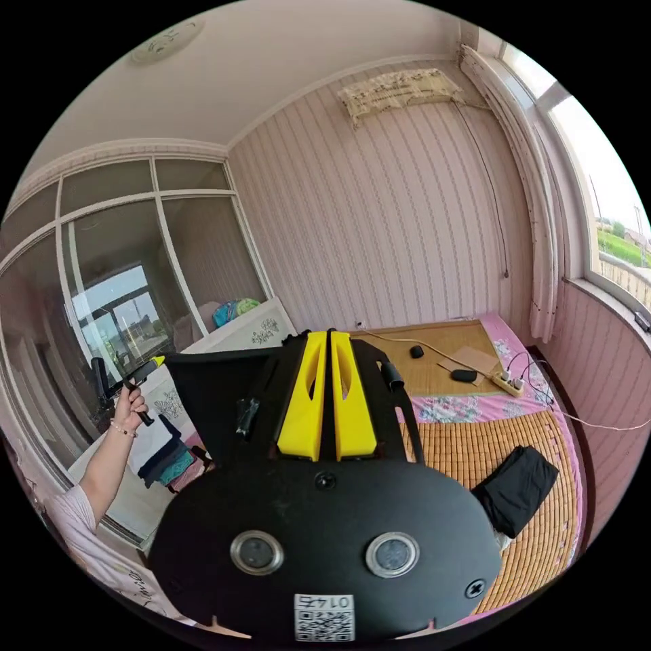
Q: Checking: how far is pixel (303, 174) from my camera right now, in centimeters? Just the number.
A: 159.6
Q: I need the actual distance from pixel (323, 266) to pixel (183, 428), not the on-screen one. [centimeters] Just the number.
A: 204.8
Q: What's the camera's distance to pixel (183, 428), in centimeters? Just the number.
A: 114.6
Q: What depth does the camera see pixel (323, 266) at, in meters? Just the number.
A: 2.013
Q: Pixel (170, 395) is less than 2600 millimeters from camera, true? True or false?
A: true
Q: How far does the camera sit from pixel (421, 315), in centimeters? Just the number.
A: 183.1
